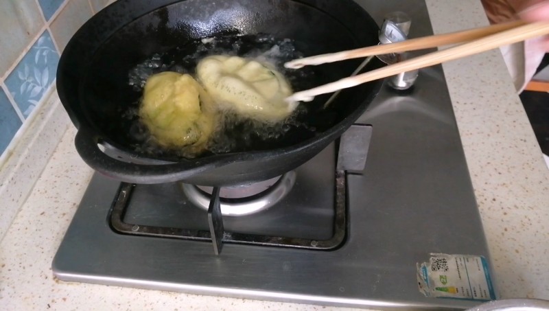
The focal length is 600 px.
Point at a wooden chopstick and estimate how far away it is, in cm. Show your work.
Pixel: (405, 45)
Edges: (284, 66), (525, 22)
Span in pixels = √((525 − 284)² + (66 − 22)²) = 245 px
Real span ≈ 19.7 cm
Depth = focal length × real span ÷ span in pixels = 600 × 19.7 ÷ 245 = 48.2 cm
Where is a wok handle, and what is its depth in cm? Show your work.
Pixel: (132, 169)
Edges: (76, 150), (213, 166)
Span in pixels = √((213 − 76)² + (166 − 150)²) = 138 px
Real span ≈ 9.3 cm
Depth = focal length × real span ÷ span in pixels = 600 × 9.3 ÷ 138 = 40.4 cm
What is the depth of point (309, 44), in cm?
61.7
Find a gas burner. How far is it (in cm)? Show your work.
Pixel: (243, 196)
Edges: (189, 200), (291, 189)
Span in pixels = √((291 − 189)² + (200 − 189)²) = 103 px
Real span ≈ 9.2 cm
Depth = focal length × real span ÷ span in pixels = 600 × 9.2 ÷ 103 = 53.6 cm
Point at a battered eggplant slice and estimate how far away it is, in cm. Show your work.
Pixel: (246, 87)
Edges: (197, 65), (294, 109)
Span in pixels = √((294 − 197)² + (109 − 65)²) = 107 px
Real span ≈ 10.0 cm
Depth = focal length × real span ÷ span in pixels = 600 × 10.0 ÷ 107 = 56.1 cm
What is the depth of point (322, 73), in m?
0.605
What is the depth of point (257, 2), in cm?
62.1
